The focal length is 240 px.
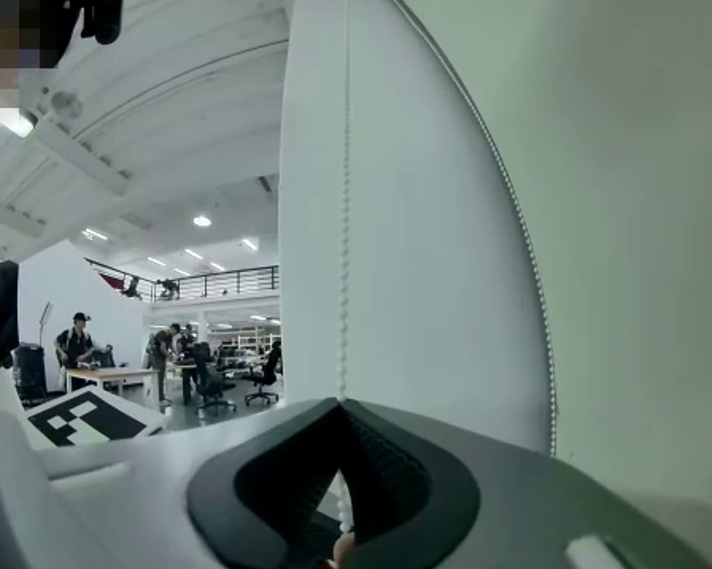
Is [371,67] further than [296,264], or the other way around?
[371,67]

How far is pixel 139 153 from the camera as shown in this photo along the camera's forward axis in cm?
128.8

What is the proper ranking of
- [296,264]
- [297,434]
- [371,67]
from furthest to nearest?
[371,67] > [296,264] > [297,434]

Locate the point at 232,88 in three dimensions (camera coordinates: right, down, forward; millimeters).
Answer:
(-715, -1170, 1081)

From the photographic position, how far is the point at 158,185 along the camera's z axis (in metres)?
1.520

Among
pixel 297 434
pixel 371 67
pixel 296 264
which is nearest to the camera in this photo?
pixel 297 434

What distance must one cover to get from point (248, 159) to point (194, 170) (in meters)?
0.459

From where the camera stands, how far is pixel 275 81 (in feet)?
3.638

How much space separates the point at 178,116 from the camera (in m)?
1.146

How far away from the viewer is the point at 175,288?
434.7 cm

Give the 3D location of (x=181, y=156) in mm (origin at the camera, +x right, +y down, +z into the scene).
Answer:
(-1327, -996, 1457)

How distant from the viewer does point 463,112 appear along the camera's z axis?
22.8 cm

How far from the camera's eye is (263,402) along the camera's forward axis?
3245 mm

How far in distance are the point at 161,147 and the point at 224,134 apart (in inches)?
20.44

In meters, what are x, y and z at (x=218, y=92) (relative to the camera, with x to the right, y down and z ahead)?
(-0.812, -1.160, 1.084)

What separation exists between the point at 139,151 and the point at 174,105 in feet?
1.826

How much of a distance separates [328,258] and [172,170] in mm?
2145

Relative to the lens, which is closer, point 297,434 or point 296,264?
point 297,434

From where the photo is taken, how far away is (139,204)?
5.010 feet

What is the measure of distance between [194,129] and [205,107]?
0.704 ft

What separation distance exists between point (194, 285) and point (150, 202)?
3.420 metres

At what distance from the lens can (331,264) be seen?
0.196 metres
